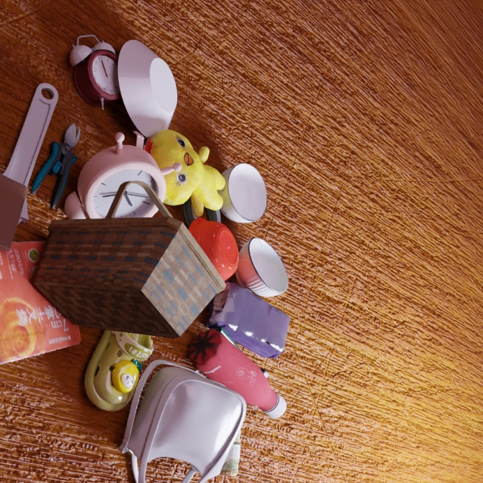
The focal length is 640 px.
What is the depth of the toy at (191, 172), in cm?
111.1
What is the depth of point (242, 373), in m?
1.123
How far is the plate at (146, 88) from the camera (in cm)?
110.7
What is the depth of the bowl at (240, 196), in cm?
123.4
